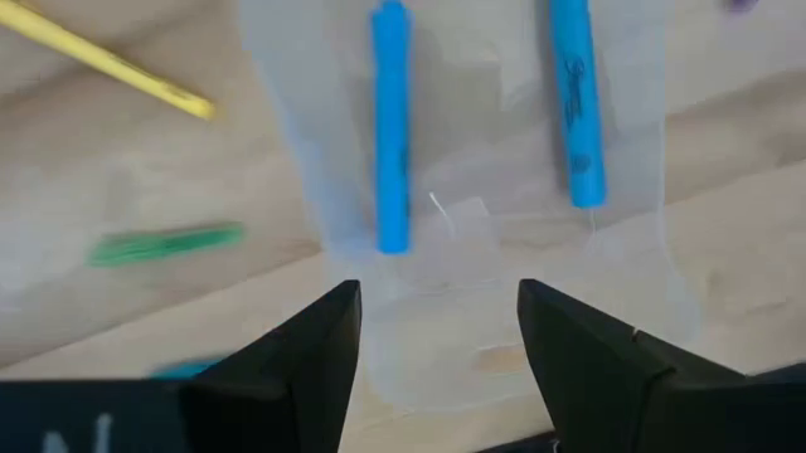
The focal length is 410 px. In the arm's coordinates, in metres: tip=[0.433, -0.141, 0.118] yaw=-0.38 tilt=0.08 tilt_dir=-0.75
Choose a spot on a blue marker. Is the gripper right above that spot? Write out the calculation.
Blue marker: pixel (572, 33)
Going straight down, the gripper lands at: (411, 191)
Error right in the picture ≈ 0.071 m
Error up in the picture ≈ 0.073 m
Picture right, in the arm's axes = (cos(yaw), sin(yaw)) = (cos(-0.38), sin(-0.38)) = (0.929, -0.371)
Picture up, in the arm's axes = (-sin(yaw), cos(yaw)) = (0.371, 0.929)
Move = error right × picture right + error up × picture up = 0.071 × (0.929, -0.371) + 0.073 × (0.371, 0.929) = (0.093, 0.041) m
Goal = tip + move = (0.433, -0.141) + (0.093, 0.041) = (0.526, -0.100) m
Distance to move = √(0.093² + 0.041²) = 0.102 m
Lined up (within 0.02 m)? 0.102 ≥ 0.02, so no
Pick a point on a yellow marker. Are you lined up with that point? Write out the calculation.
Yellow marker: pixel (171, 96)
Going straight down, the gripper lands at: (411, 191)
Error right in the picture ≈ -0.116 m
Error up in the picture ≈ 0.047 m
Picture right, in the arm's axes = (cos(yaw), sin(yaw)) = (cos(-0.38), sin(-0.38)) = (0.929, -0.371)
Picture up, in the arm's axes = (-sin(yaw), cos(yaw)) = (0.371, 0.929)
Move = error right × picture right + error up × picture up = -0.116 × (0.929, -0.371) + 0.047 × (0.371, 0.929) = (-0.090, 0.087) m
Goal = tip + move = (0.433, -0.141) + (-0.090, 0.087) = (0.343, -0.054) m
Distance to move = √((-0.090)² + 0.087²) = 0.125 m
Lined up (within 0.02 m)? 0.125 ≥ 0.02, so no
